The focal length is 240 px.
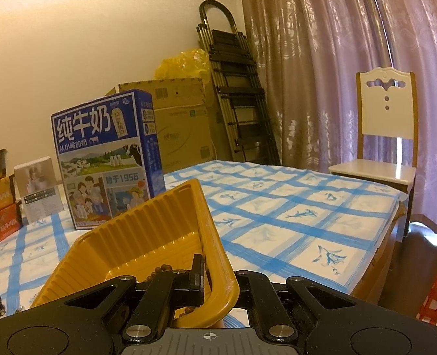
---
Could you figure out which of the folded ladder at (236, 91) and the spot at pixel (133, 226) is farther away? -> The folded ladder at (236, 91)
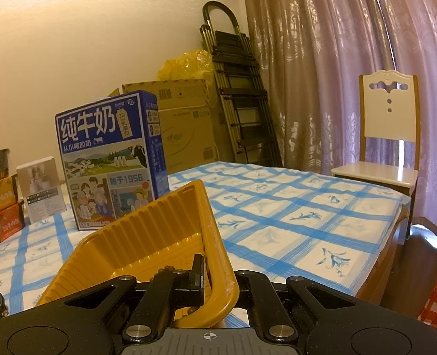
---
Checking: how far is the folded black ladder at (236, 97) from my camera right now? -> 1673 mm
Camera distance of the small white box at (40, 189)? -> 603 mm
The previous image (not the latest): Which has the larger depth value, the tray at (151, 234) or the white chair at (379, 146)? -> The white chair
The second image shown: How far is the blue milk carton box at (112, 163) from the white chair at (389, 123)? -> 1336 mm
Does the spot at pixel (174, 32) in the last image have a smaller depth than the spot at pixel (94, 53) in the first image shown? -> Nope
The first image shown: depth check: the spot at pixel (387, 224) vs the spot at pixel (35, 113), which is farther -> The spot at pixel (35, 113)
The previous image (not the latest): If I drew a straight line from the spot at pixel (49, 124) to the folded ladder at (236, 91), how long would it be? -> 1236 mm
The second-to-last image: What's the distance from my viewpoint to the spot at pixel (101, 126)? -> 447 mm
